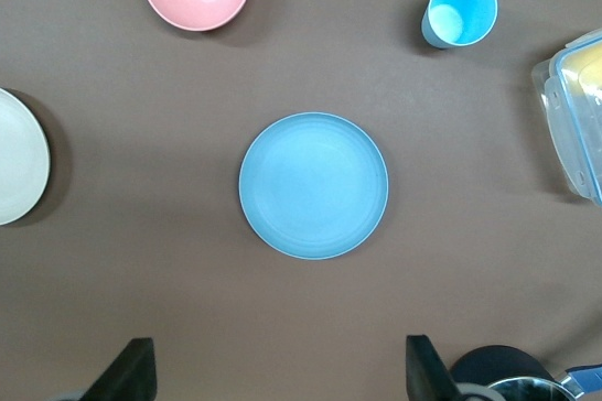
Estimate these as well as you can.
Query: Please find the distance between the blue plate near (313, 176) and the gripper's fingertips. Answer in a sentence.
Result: The gap between the jaw tips and the blue plate is about 430 mm.
